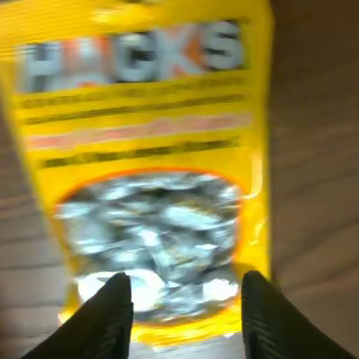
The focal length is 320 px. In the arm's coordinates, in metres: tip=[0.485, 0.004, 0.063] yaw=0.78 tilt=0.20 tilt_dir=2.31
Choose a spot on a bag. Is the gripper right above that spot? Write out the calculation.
Bag: pixel (145, 150)
Spot straight below the gripper: (182, 236)
Gap right in the picture ≈ -0.014 m
Gap up in the picture ≈ 0.037 m
Picture right, in the arm's axes = (cos(yaw), sin(yaw)) = (cos(0.78), sin(0.78)) = (0.711, 0.703)
Picture up, in the arm's axes = (-sin(yaw), cos(yaw)) = (-0.703, 0.711)
Move = gap right * picture right + gap up * picture up = -0.014 * (0.711, 0.703) + 0.037 * (-0.703, 0.711) = (-0.036, 0.016) m
New position = tip + move = (0.485, 0.004) + (-0.036, 0.016) = (0.449, 0.020) m
Distance to move = sqrt((-0.036)^2 + 0.016^2) = 0.039 m
Lined up (within 0.02 m)? 0.039 >= 0.02, so no
